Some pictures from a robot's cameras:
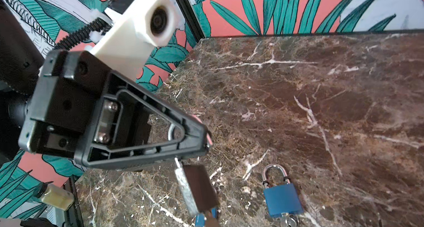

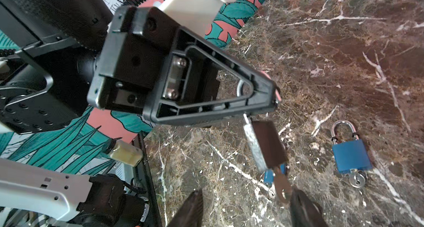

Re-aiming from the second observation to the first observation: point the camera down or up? up
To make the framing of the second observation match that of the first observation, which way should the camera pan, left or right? right
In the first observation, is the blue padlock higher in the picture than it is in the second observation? no
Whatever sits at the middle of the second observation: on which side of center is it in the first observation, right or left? left
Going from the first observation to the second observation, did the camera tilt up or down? down
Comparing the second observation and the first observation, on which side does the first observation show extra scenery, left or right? right
